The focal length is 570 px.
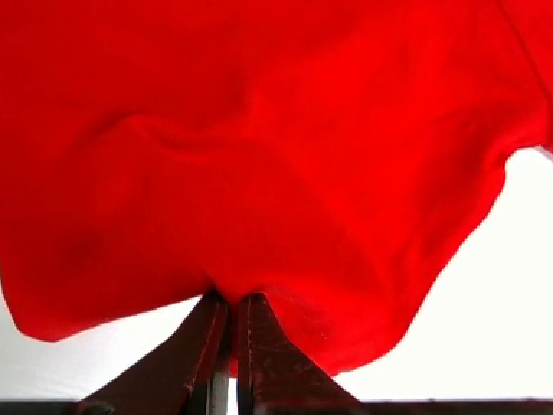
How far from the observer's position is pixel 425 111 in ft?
0.611

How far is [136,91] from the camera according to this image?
0.551 feet

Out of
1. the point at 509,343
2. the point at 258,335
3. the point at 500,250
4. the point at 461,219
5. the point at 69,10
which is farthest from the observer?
the point at 509,343

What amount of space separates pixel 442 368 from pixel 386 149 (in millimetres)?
106

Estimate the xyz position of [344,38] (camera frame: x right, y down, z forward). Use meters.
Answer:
(0.020, -0.050, 0.172)

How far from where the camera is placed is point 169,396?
7.8 centimetres

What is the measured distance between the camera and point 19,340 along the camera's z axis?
195 millimetres

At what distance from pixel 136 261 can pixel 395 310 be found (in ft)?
0.310

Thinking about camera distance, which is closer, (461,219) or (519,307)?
(461,219)

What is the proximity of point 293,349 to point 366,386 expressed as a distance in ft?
0.483

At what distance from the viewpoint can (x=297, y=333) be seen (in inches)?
7.55

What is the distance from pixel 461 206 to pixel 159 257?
10.4 centimetres

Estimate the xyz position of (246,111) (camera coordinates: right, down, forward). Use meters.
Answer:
(-0.009, -0.029, 0.173)

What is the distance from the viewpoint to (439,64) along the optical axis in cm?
18.2

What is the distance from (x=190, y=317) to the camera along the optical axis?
0.390ft

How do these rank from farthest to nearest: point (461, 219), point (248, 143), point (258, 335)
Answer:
point (461, 219), point (248, 143), point (258, 335)

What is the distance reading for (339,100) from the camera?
0.179 metres

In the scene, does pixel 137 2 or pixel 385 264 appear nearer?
pixel 137 2

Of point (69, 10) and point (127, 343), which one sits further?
point (127, 343)

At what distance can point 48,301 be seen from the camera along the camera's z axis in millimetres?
175

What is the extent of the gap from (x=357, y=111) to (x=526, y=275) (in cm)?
10.4

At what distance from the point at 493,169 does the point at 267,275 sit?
0.085 m

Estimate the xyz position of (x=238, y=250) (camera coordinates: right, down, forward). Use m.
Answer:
(-0.012, 0.013, 0.176)
